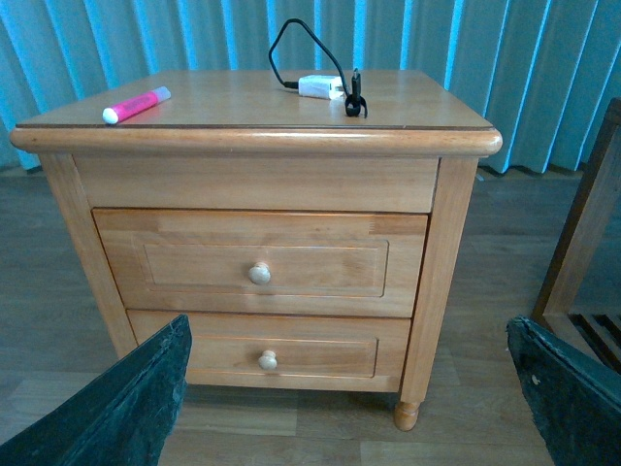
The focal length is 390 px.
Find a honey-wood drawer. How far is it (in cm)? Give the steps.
Pixel: (345, 183)
Edge pixels: (80, 178), (433, 184)
Size in the image = sqrt((433 - 80)**2 + (184 - 178)**2) = 353 px
Real size ~ 37.1 cm
Depth = focal length * real size / size in the image = 390 * 37.1 / 353 = 41.0 cm
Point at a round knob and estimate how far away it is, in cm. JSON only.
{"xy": [268, 363], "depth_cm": 51.9}
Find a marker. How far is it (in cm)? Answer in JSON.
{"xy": [126, 109], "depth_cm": 39.2}
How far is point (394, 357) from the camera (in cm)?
52.5
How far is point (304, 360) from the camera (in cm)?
53.7
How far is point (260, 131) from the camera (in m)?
0.36
